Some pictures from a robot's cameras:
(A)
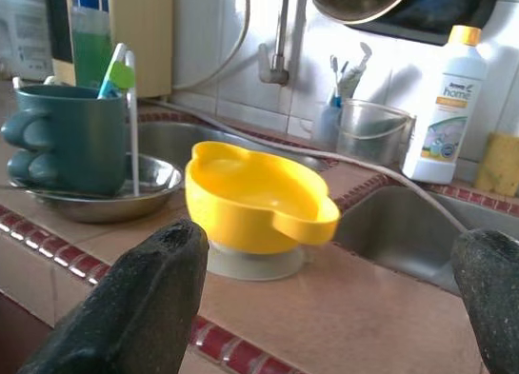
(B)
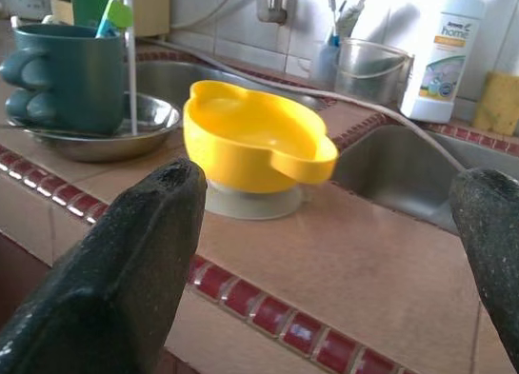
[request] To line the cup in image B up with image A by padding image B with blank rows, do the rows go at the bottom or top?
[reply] top
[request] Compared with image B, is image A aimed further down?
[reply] no
